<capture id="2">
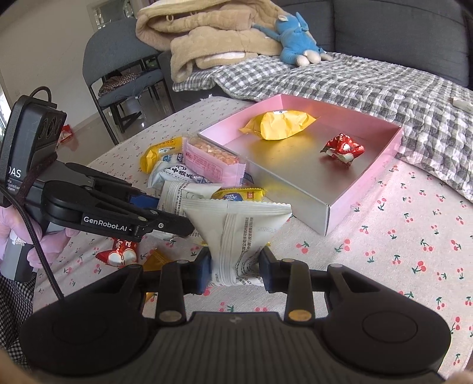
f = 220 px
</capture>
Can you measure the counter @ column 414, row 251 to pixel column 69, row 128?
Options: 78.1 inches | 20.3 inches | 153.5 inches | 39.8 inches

153.5 inches

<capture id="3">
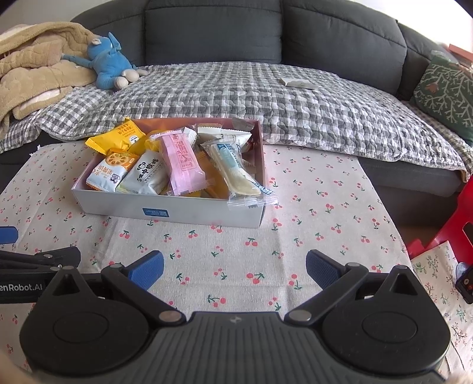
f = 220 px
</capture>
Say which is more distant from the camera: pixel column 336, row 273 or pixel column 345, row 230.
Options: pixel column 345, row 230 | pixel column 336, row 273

pixel column 345, row 230

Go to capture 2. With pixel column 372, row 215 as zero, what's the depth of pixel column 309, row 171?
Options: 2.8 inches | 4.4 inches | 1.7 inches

2.8 inches

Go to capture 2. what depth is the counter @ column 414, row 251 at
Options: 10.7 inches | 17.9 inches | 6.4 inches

6.4 inches

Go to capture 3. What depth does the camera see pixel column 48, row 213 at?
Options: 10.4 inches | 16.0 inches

10.4 inches

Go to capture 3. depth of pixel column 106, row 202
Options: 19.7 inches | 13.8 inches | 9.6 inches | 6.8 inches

9.6 inches

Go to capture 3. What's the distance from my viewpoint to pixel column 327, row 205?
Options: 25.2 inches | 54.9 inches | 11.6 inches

11.6 inches

